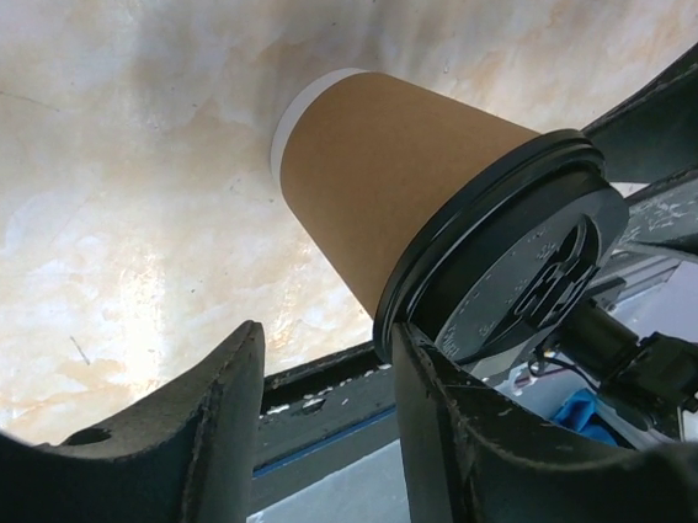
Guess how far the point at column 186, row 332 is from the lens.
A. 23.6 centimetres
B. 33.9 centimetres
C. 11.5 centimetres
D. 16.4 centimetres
A
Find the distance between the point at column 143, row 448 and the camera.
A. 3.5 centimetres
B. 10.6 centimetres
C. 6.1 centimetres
C
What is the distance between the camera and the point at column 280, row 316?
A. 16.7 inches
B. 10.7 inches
B
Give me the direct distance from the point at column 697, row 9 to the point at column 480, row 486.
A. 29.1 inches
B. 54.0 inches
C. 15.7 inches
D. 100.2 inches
C
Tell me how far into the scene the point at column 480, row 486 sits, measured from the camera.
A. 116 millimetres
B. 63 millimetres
B
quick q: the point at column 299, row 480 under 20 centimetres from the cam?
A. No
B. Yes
A
